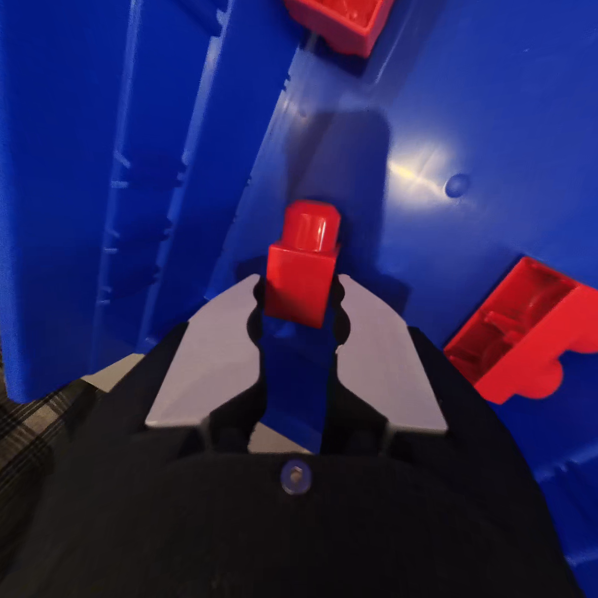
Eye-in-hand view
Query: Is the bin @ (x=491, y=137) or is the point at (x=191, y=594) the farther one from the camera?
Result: The bin @ (x=491, y=137)
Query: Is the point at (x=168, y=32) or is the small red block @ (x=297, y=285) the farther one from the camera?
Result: The small red block @ (x=297, y=285)
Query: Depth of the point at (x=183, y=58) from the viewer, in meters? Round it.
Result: About 0.07 m
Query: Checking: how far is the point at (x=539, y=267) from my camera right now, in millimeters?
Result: About 117 mm
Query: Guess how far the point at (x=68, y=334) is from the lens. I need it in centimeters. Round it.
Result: About 9 cm
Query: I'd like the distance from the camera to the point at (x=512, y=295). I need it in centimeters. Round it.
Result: About 13 cm
